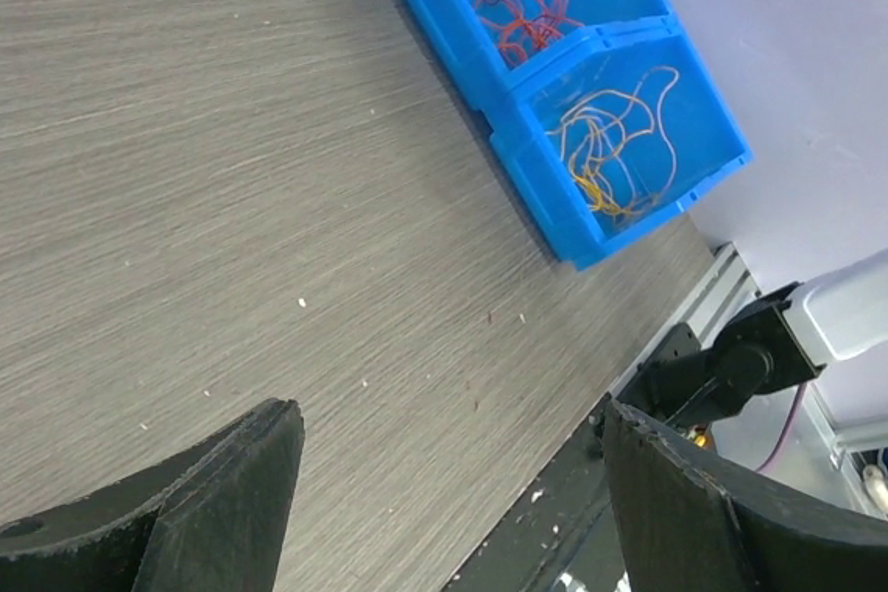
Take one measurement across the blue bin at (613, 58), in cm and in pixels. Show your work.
Real size ≈ 14.6 cm
Edge pixels: (568, 54), (665, 221)
Size in the image = √((665 - 568)² + (221 - 54)²) = 193 px
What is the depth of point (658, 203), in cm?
55.7
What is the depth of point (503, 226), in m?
0.51
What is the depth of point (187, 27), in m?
0.38
